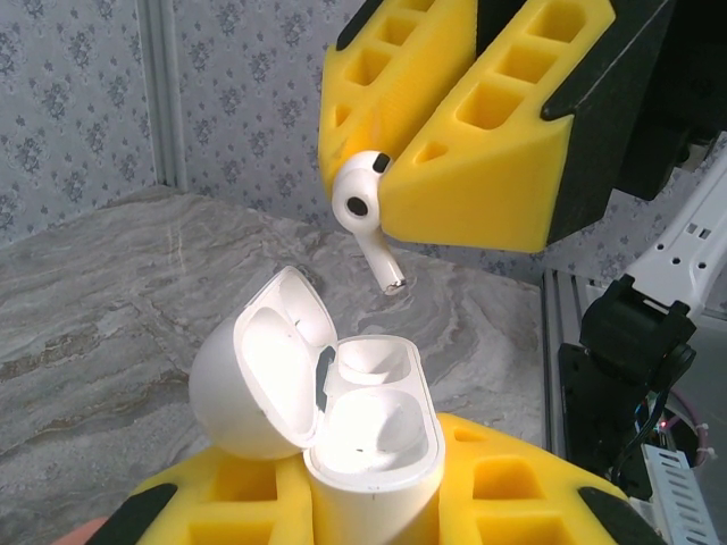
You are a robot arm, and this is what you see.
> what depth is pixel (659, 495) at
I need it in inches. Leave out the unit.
16
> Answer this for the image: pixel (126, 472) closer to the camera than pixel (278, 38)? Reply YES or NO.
YES
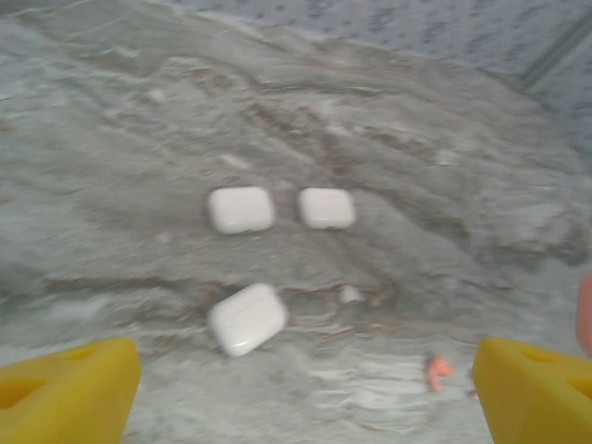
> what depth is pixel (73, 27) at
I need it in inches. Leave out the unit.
15
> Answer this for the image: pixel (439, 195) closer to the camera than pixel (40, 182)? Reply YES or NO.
NO
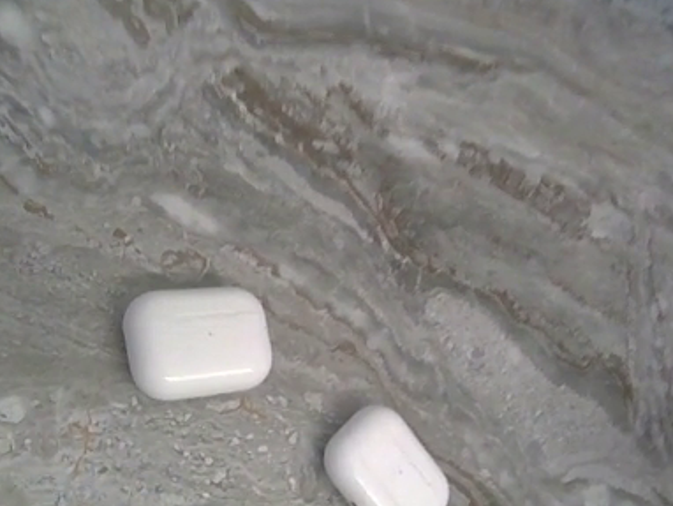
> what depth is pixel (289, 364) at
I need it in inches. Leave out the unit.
12
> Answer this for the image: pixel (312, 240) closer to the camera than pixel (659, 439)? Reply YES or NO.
YES
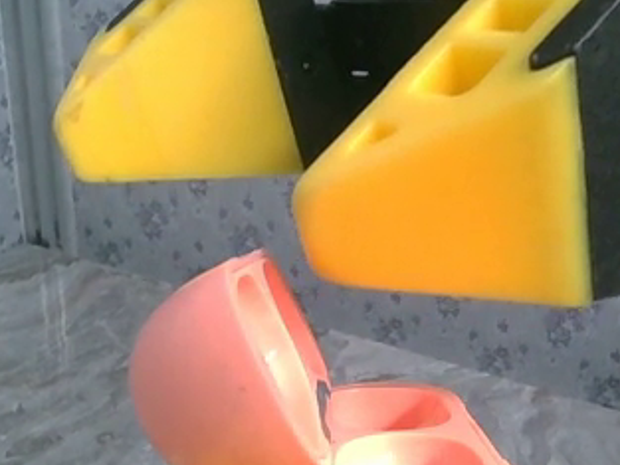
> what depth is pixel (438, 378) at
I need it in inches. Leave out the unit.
28
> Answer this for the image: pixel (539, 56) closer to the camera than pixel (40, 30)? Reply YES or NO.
YES
